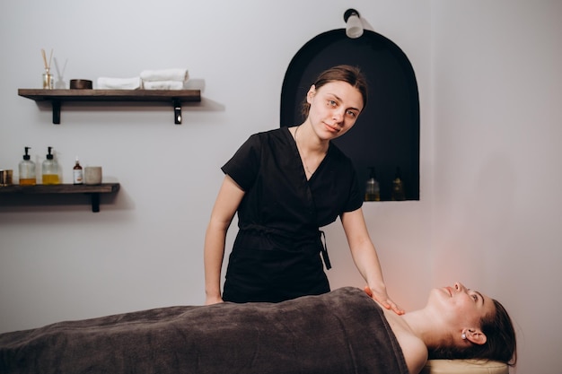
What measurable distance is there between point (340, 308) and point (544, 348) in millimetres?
787

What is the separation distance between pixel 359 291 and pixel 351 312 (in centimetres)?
12

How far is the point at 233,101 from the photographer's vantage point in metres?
2.47

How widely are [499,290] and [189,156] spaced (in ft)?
5.21

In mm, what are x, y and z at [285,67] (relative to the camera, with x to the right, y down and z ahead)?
(22, -638, 2490)

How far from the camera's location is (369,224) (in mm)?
2561

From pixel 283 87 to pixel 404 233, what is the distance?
104cm

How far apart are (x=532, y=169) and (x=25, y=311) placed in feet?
7.98

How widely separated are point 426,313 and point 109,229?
1655 millimetres

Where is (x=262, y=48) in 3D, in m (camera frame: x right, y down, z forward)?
(-0.10, -0.73, 2.47)

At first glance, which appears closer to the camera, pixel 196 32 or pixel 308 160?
pixel 308 160

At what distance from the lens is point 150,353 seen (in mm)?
1137

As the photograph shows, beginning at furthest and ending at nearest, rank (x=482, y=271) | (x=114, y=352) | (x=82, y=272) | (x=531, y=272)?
(x=82, y=272) → (x=482, y=271) → (x=531, y=272) → (x=114, y=352)

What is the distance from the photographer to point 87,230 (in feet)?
7.93

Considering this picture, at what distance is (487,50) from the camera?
1991 mm

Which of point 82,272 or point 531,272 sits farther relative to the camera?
point 82,272

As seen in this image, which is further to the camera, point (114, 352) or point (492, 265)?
point (492, 265)

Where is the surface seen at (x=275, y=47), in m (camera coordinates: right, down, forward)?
(-0.03, -0.74, 2.48)

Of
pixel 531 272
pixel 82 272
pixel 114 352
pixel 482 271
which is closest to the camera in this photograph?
pixel 114 352

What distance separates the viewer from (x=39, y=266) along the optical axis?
2393 mm

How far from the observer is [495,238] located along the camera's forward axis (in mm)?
1892

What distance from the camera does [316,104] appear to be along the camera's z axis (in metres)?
1.60

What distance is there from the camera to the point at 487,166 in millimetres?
1970
